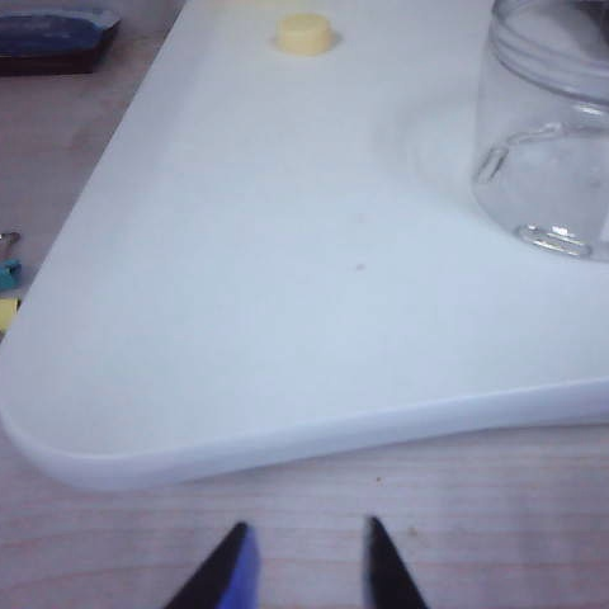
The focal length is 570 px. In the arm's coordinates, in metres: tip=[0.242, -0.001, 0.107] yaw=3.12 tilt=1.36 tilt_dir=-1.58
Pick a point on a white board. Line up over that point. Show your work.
White board: at (268, 317)
Spot straight below the gripper: below the picture
Gap right in the picture ≈ -0.029 m
Gap up in the picture ≈ 0.101 m
Picture right, in the arm's axes = (cos(yaw), sin(yaw)) = (cos(3.12), sin(3.12)) = (-1.000, 0.022)
Picture up, in the arm's axes = (-sin(yaw), cos(yaw)) = (-0.022, -1.000)
Move = gap right * picture right + gap up * picture up = -0.029 * (-1.000, 0.022) + 0.101 * (-0.022, -1.000) = (0.027, -0.102) m
New position = tip + move = (0.242, -0.001) + (0.027, -0.102) = (0.269, -0.103) m
Length of the move = sqrt(0.027^2 + (-0.102)^2) = 0.106 m
Lined up already (within 0.02 m)? 0.106 >= 0.02, so no
